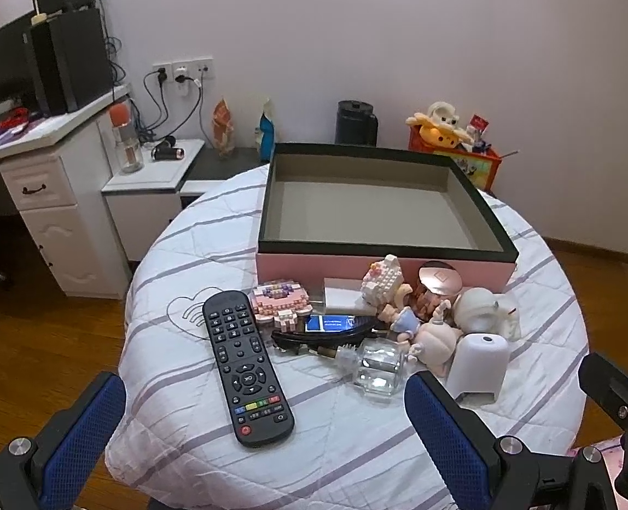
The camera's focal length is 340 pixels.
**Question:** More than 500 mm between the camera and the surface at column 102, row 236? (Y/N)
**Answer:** Y.

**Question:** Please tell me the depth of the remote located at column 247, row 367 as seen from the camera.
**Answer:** 254 mm.

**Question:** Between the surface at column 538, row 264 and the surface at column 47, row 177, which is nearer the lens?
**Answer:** The surface at column 538, row 264.

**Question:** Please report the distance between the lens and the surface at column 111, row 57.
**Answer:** 1019 mm.

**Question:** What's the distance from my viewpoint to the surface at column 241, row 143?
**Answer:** 1318 mm.

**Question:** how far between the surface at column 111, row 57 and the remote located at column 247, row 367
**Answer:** 1399 mm.

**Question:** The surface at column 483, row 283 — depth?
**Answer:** 340 mm.

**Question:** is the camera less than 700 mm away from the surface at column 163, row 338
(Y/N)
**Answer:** Y.

